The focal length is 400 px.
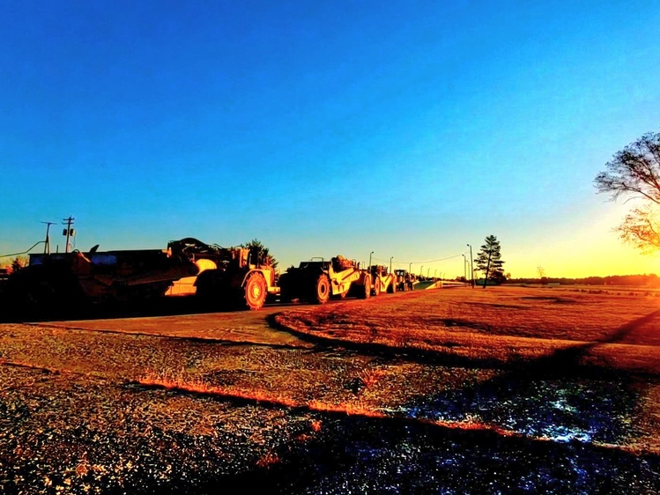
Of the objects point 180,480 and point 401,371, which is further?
point 401,371

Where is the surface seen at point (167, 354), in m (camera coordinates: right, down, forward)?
(-2.19, 1.47, 5.60)

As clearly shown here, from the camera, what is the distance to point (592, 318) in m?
10.9

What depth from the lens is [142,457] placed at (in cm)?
247

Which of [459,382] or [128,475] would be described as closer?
[128,475]

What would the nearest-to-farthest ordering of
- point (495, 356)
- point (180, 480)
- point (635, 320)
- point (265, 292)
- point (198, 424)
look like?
point (180, 480)
point (198, 424)
point (495, 356)
point (635, 320)
point (265, 292)

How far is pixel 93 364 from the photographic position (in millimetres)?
4980

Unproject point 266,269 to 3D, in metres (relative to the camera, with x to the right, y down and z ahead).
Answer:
(-2.38, 0.89, 15.38)

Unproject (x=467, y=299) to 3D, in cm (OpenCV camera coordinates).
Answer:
(671, 258, 1875)

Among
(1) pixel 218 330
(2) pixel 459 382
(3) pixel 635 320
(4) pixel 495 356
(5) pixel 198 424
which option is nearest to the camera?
(5) pixel 198 424

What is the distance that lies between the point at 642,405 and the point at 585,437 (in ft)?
4.40

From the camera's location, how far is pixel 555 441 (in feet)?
8.87

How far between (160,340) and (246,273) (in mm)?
6728

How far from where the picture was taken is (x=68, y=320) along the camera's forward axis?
10.0m

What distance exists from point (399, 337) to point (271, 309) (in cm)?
753

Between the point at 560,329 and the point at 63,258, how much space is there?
13.5 metres

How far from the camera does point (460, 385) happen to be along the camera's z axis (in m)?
4.29

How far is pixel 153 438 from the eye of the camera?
2741mm

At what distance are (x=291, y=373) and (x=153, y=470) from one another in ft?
8.18

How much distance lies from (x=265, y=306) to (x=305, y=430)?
13829mm

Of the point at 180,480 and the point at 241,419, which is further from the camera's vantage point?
the point at 241,419

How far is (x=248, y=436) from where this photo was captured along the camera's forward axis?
278 centimetres

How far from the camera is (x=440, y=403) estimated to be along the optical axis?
3.61 metres
